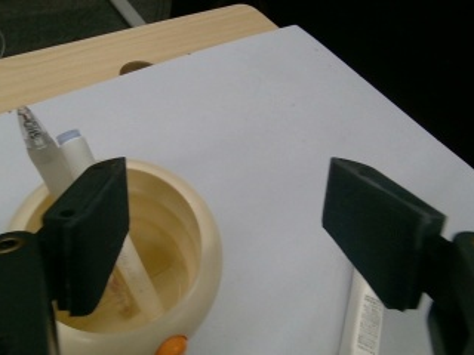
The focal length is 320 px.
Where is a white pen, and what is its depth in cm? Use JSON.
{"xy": [43, 151], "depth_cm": 12.8}
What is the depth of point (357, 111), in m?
0.381
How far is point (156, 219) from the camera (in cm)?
19.2
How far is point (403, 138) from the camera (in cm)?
37.2
